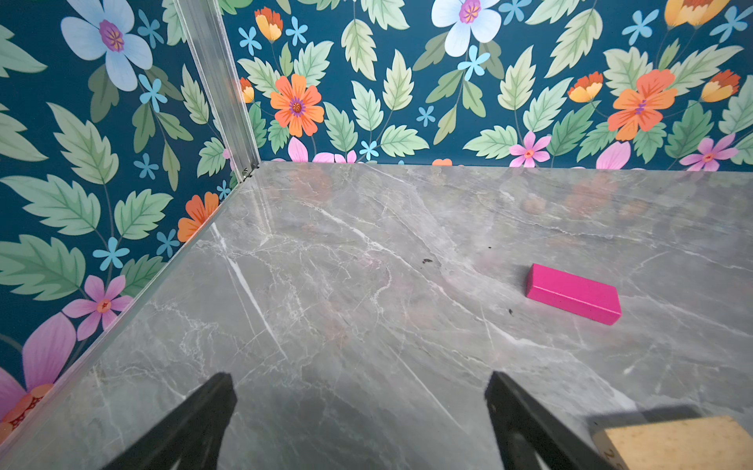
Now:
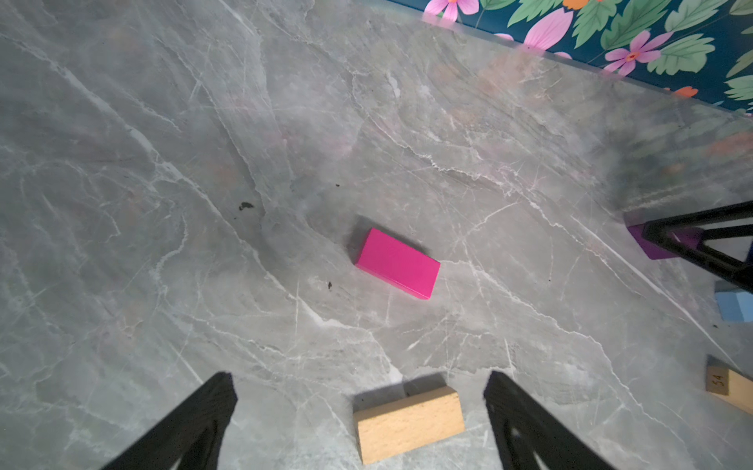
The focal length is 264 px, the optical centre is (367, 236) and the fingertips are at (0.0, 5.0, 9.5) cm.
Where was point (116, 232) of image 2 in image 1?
[348, 276]
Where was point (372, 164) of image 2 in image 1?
[511, 234]
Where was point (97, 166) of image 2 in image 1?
[336, 245]
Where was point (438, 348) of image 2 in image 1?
[665, 377]
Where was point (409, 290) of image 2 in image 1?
[596, 309]
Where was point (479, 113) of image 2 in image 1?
[585, 201]
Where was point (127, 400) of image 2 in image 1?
[363, 389]
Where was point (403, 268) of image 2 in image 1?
[581, 291]
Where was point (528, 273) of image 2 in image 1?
[733, 307]
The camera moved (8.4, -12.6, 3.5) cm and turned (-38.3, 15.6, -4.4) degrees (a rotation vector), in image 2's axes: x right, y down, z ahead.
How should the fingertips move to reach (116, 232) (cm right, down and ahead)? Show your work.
Same point in image 1: (348, 276)
Lens distortion: small
Corrected for the turn = (348, 276) rotated by (38.3, -15.6, 4.4) degrees = (265, 75)
Disparity in y = 75 − 232 = -157 px
Pixels from centre = 75 − 236 = -161 px
Depth = (focal length × move down − pixels from centre × move ahead) / disparity = (264 × (-12.6) − (-161) × 3.5) / (-157) = (-3326.4 − (-563.5)) / (-157) = -2762.9 / (-157) = 17.6 cm
Right of the camera = (x − centre x) × depth / focal length = (116 − 367) × 17.6 / 264 = -16.7 cm
Down from the camera = (y − centre y) × depth / focal length = (232 − 236) × 17.6 / 264 = -0.3 cm
Offset = (right, down, depth) − fingertips = (-16.7, -0.3, 17.6) − (0.0, 5.0, 9.5) = (-16.7, -5.3, 8.1) cm
Is that point where the fingertips would close? no
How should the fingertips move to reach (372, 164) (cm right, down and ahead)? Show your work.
Same point in image 1: (511, 234)
Lens distortion: small
Corrected for the turn = (511, 234) rotated by (38.3, -15.6, 4.4) degrees = (456, 48)
Disparity in y = 48 − 164 = -116 px
Pixels from centre = 48 − 236 = -188 px
Depth = (focal length × move down − pixels from centre × move ahead) / disparity = (264 × (-12.6) − (-188) × 3.5) / (-116) = (-3326.4 − (-658)) / (-116) = -2668.4 / (-116) = 23.0 cm
Right of the camera ≈ 0.4 cm
Down from the camera ≈ -5.9 cm
Offset = (right, down, depth) − fingertips = (0.4, -5.9, 23.0) − (0.0, 5.0, 9.5) = (0.4, -10.9, 13.5) cm
Is that point where the fingertips would close? no
